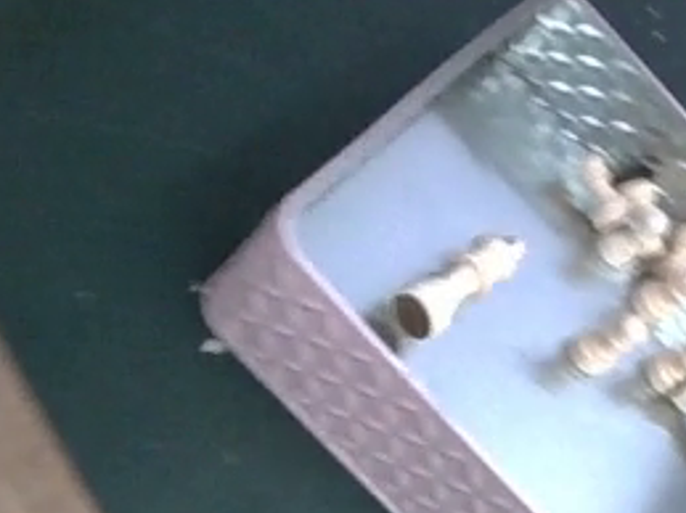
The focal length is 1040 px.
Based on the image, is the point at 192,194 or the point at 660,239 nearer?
the point at 192,194

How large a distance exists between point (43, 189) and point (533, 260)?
0.531 feet

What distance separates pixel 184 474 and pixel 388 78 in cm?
16.3

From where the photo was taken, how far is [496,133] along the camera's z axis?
38.1 centimetres

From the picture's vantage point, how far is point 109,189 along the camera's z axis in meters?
0.302

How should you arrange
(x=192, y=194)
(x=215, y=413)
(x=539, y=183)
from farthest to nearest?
(x=539, y=183)
(x=192, y=194)
(x=215, y=413)

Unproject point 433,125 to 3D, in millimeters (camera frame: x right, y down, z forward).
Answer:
(32, -46, 368)

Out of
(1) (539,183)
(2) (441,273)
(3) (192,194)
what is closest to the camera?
(3) (192,194)

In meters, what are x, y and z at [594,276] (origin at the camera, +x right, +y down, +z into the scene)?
(0.092, 0.007, 0.372)

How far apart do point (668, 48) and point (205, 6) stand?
22.7 cm

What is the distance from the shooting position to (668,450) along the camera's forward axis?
13.82 inches

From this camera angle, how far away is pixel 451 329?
332mm

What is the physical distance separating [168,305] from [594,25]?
0.179 meters

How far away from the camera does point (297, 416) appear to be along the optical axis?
29.5 centimetres

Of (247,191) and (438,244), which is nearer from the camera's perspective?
(247,191)

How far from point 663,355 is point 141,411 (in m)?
0.184

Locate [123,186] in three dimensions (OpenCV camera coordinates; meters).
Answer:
(-0.060, -0.019, 0.304)

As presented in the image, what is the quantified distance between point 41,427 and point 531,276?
17.9 centimetres

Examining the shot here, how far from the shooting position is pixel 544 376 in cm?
34.1

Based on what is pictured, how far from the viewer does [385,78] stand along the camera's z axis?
14.57 inches

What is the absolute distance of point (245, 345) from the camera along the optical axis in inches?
11.44

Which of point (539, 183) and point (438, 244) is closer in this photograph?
point (438, 244)

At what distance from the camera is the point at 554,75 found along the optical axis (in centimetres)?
38.6
